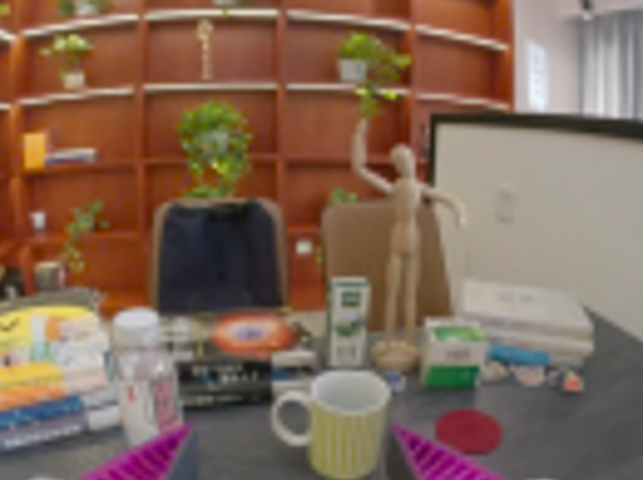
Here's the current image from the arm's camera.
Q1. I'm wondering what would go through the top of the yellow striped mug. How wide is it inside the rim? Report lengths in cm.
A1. 7.1

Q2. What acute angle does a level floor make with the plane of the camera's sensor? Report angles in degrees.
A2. 76

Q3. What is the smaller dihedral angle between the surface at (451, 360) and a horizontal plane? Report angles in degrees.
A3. 90

